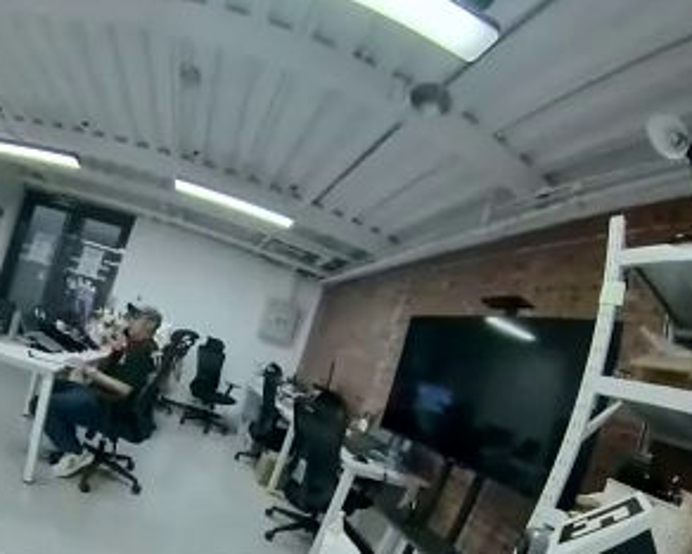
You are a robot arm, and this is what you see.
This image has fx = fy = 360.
**Depth of the surface at (129, 150) from the viewer? A rough figure will do.**
Looks like 3.4 metres.

**Depth of the surface at (148, 285) from the viewer? A rough figure will do.**
Looks like 4.3 metres.

**Depth of the surface at (107, 218) from the viewer? A rough figure will do.**
Looks like 4.3 metres.

**Depth of the surface at (69, 188) from the viewer? A rough figure will do.**
Looks like 4.0 metres.

**Depth of the surface at (202, 429) from the viewer? A rough figure will do.**
Looks like 3.9 metres.

